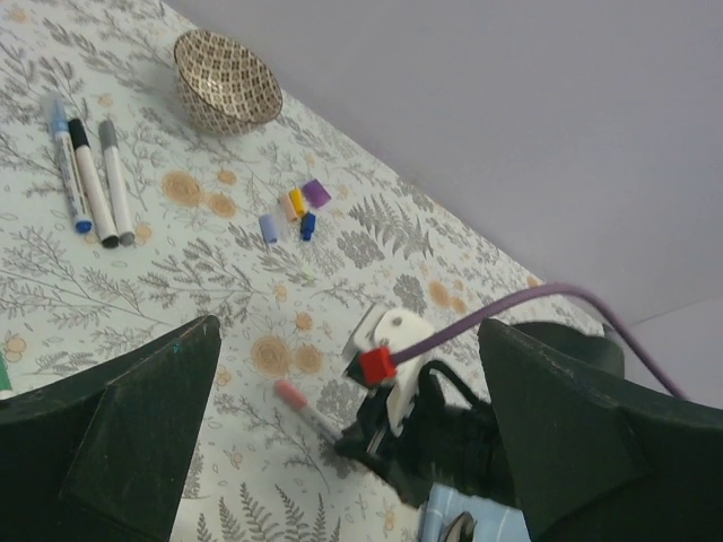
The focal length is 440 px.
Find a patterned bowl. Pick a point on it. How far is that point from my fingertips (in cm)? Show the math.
Where the fingertips would meet: at (348, 328), depth: about 14.9 cm
Patterned bowl: at (229, 90), depth: about 49.7 cm
Ahead = object depth - fingertip depth = 49.7 - 14.9 = 34.8 cm
Right of the fingertips: about -13.7 cm
Down from the fingertips: about -22.6 cm
Straight-line distance = sqrt(ahead^2 + right^2 + down^2) = sqrt(34.8^2 + (-13.7)^2 + (-22.6)^2) = 43.7 cm
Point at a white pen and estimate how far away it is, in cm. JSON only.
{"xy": [109, 141], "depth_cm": 38.8}
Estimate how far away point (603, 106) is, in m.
0.58
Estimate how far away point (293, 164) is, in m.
0.54
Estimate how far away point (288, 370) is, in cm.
41.3
